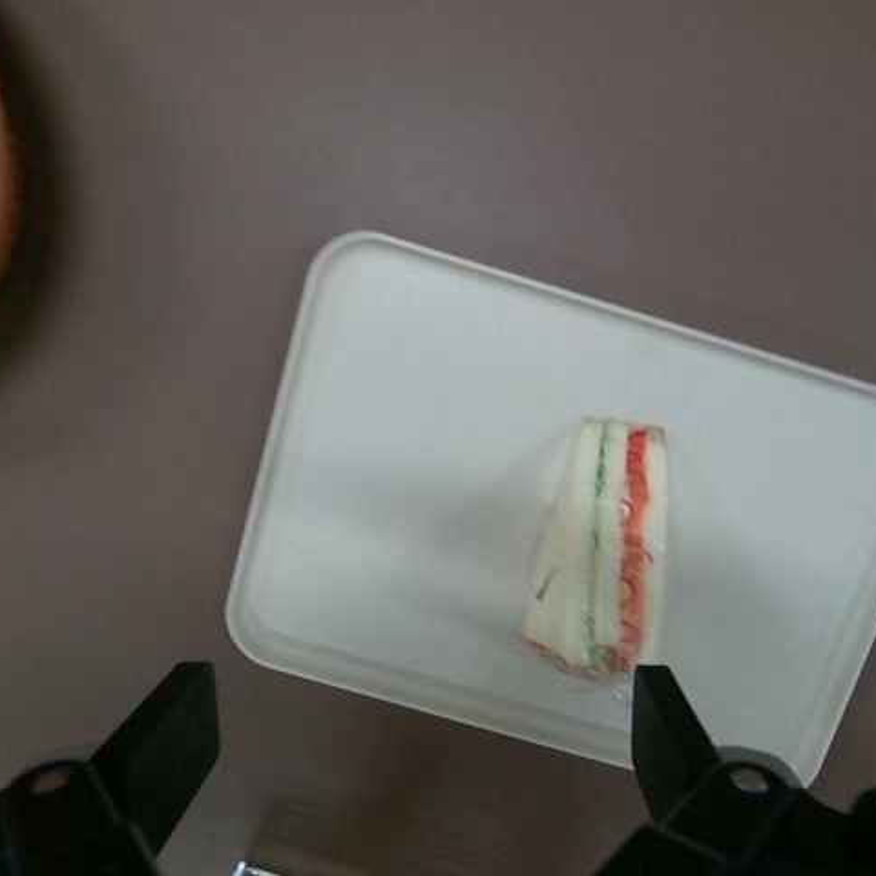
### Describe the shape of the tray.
The tray is a rectangle with rounded corners.

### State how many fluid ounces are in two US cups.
Two US cups contain 16 US fluid ounces.

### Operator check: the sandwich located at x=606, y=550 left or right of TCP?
right

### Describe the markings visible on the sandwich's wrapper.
The clear wrapper has red lettering printed along it.

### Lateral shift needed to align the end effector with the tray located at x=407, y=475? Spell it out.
left thirty-one millimetres

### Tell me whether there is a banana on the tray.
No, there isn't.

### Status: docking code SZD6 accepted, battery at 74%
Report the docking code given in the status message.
SZD6

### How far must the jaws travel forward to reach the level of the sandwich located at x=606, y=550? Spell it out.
two hundred two millimetres

